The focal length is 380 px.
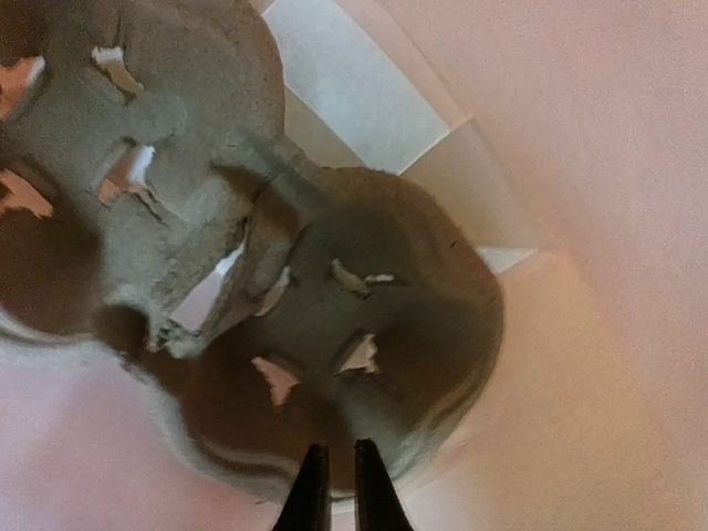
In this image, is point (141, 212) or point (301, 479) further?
point (141, 212)

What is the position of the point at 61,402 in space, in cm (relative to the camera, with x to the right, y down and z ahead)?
(-11.0, 5.2, 11.2)

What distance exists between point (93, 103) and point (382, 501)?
0.135m

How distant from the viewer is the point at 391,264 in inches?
4.79

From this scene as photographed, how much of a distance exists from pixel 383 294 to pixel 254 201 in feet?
0.165

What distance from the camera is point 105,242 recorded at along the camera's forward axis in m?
0.104

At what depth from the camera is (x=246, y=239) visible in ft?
0.365

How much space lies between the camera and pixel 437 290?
122 mm

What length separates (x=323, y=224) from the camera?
0.390 feet

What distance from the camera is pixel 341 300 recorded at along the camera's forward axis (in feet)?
0.403

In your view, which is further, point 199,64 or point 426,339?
point 426,339

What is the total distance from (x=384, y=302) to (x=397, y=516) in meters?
0.072

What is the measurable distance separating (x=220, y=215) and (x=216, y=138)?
0.078ft

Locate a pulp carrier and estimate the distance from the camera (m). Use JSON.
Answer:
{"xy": [332, 310], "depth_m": 0.123}

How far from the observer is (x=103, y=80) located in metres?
0.094

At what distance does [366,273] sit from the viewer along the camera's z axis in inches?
4.82

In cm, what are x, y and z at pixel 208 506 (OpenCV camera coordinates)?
(-5.6, 9.7, 12.6)

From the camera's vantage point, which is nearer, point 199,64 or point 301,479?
point 301,479
